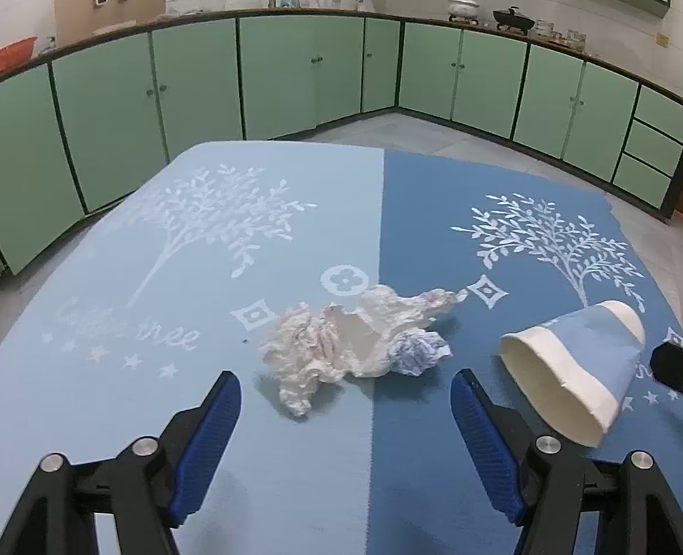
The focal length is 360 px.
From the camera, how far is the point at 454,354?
0.20 meters

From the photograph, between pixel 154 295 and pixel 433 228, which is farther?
pixel 433 228

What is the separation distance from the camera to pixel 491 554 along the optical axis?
11.1 centimetres

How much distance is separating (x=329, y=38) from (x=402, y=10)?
132.8 centimetres

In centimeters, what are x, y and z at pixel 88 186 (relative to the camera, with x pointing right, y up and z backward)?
(-103.5, 37.6, -114.0)

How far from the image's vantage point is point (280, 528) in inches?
4.87

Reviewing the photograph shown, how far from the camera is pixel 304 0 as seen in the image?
189.1cm

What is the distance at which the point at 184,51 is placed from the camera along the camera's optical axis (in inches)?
46.03

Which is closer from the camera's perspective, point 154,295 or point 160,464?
point 160,464

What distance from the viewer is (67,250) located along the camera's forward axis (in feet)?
3.64

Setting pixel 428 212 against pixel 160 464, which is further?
pixel 428 212

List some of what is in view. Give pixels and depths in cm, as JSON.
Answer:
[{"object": "blue tablecloth", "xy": [288, 523], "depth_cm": 12.6}, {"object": "small bluish paper ball", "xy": [418, 353], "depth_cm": 17.2}]

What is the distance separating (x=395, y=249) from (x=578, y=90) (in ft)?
6.93

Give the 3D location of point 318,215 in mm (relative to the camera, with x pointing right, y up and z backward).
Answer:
(-21, 55, -313)

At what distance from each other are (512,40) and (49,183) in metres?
2.51

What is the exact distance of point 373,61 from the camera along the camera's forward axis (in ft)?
6.67

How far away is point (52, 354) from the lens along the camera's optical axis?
0.18 metres

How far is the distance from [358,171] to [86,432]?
1.168 ft
